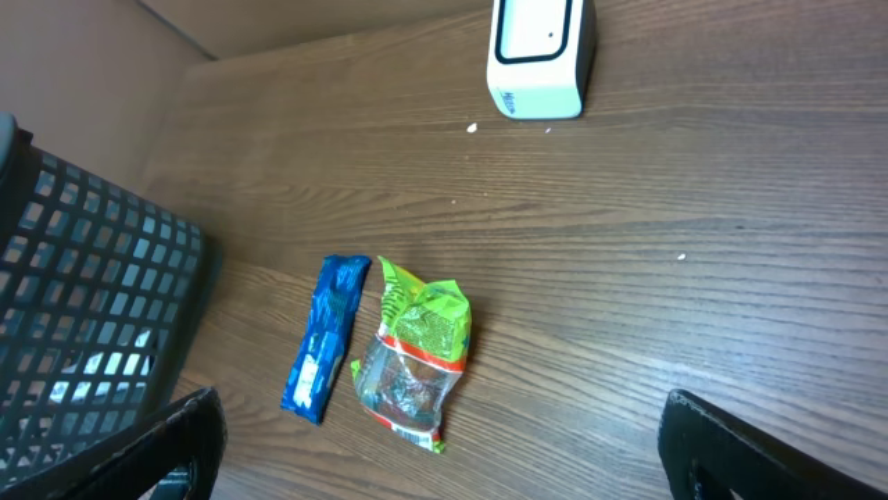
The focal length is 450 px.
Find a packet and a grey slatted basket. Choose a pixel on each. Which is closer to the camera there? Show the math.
Packet: pixel (408, 372), depth: about 40.1 cm
Grey slatted basket: pixel (108, 264), depth: about 53.6 cm
Compare the depths: 40.1 < 53.6
Closer to the camera: packet
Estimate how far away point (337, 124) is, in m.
0.634
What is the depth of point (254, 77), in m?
0.795
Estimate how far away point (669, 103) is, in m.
0.405
